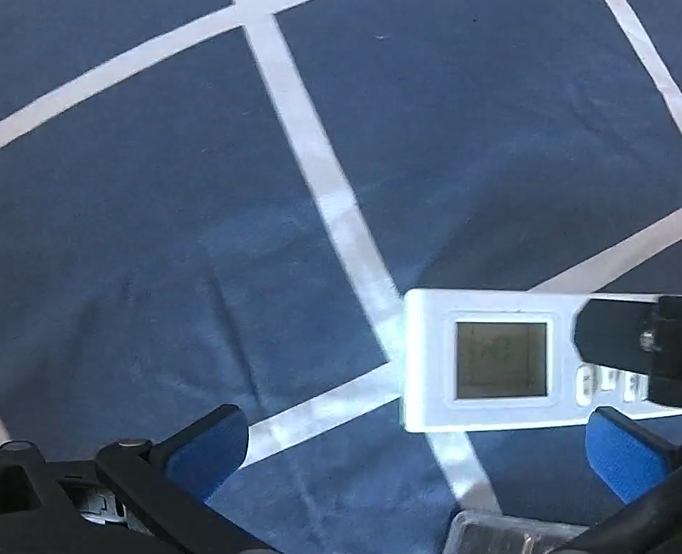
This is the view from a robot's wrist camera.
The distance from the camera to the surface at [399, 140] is 18.3 cm.
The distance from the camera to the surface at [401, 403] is 17.0 cm.
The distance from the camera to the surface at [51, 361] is 16.9 cm.
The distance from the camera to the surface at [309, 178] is 18.0 cm.
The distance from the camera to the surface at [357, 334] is 17.3 cm.
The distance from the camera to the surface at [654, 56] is 19.3 cm.
